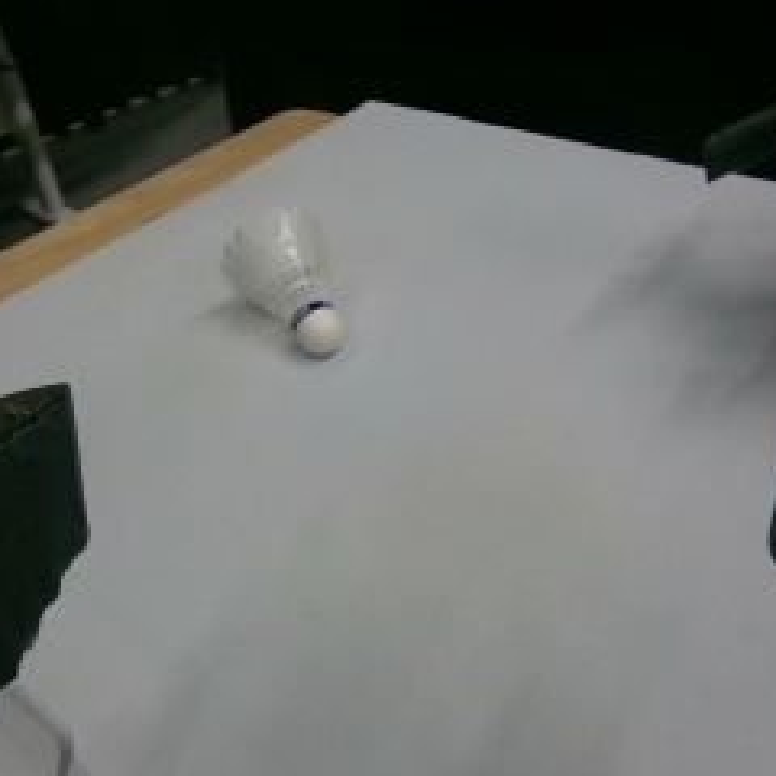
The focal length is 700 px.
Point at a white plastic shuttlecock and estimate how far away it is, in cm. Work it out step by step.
Location: (273, 266)
Edge pixels: (267, 313), (323, 247)
Size in the image = √((323 - 267)² + (313 - 247)²) = 87 px
Actual size ≈ 4.9 cm
Distance from the camera = focal length × actual size / size in the image = 700 × 4.9 / 87 = 39.4 cm
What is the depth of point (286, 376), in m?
0.37
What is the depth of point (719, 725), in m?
0.23
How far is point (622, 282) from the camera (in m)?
0.42
